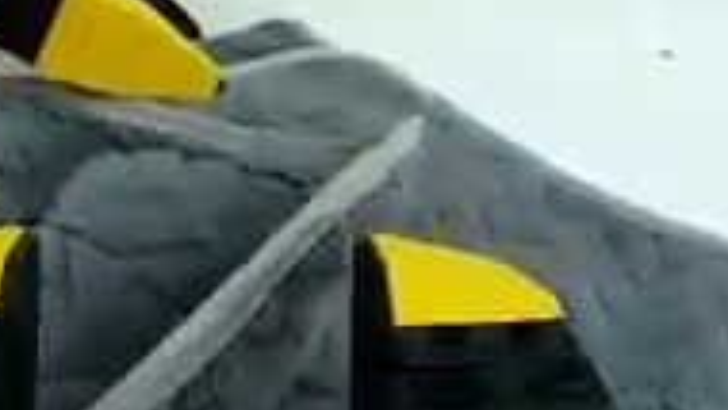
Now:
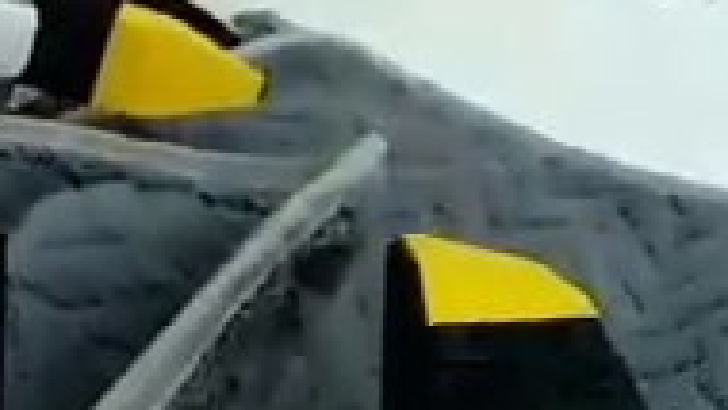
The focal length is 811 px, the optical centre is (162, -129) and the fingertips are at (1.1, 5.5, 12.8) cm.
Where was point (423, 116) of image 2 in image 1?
[435, 129]
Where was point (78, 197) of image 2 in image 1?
[126, 160]
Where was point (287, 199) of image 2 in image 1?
[324, 178]
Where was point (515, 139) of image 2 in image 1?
[519, 161]
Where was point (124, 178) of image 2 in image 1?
[171, 146]
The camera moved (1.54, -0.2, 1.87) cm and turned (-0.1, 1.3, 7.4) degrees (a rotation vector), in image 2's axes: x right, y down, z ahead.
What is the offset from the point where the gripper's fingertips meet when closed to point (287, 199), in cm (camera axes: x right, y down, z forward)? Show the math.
Same point in image 1: (324, 178)
Lens distortion: too large to triangulate
Depth by eye ≈ 15.4 cm
Right of the camera ≈ 2.5 cm
Down from the camera ≈ 6.7 cm
Offset = (right, down, depth) - fingertips = (2.5, 6.7, 15.4) - (1.1, 5.5, 12.8) = (1.4, 1.2, 2.6) cm
Between the fingers? no
